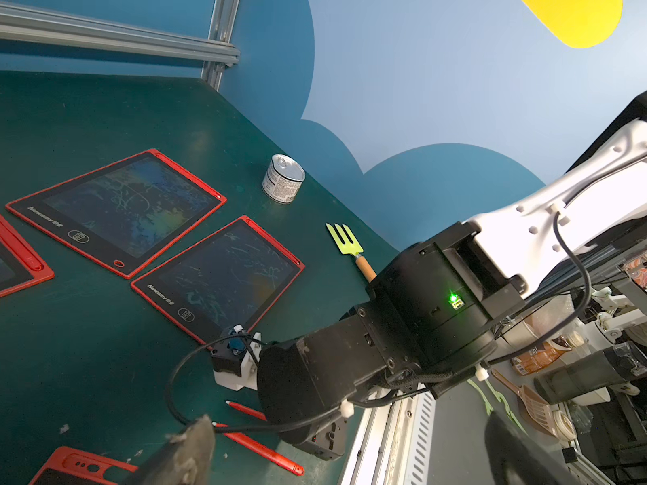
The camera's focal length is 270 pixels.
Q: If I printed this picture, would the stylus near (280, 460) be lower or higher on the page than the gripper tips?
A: Lower.
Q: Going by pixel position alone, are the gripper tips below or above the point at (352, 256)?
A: Below.
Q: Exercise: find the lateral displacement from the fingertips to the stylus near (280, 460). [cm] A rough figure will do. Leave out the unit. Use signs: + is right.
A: -8
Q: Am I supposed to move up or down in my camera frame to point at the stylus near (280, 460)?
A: down
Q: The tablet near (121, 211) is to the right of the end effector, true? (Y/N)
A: N.
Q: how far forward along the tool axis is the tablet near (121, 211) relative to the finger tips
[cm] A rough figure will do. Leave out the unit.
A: 30
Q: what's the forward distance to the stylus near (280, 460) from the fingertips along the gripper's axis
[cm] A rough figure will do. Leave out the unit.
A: 12
